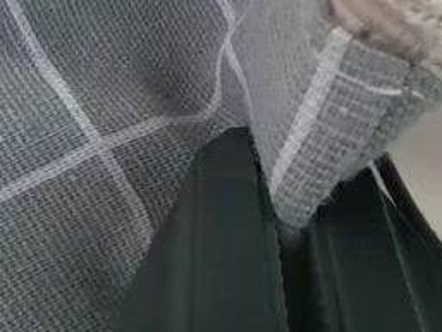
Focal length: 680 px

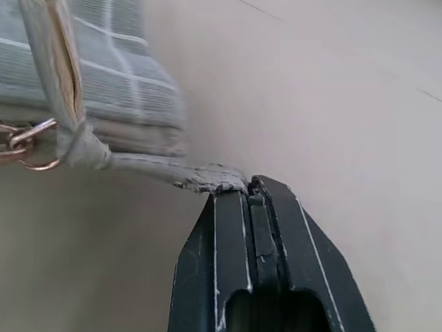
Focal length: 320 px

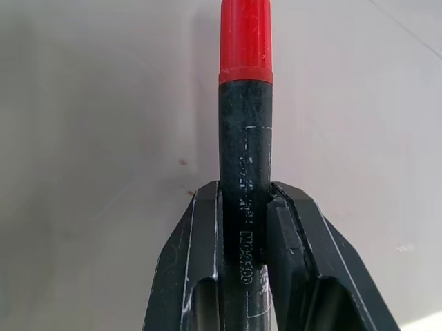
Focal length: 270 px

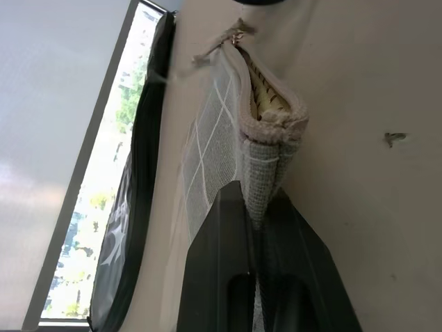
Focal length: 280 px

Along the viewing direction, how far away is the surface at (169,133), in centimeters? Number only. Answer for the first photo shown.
10.5
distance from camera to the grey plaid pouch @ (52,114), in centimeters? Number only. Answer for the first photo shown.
10.2
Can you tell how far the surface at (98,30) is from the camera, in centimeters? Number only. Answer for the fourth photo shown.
95.5
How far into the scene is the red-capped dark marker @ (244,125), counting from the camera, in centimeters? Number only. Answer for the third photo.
8.2
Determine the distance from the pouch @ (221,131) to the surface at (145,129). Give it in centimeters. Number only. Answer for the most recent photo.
34.7
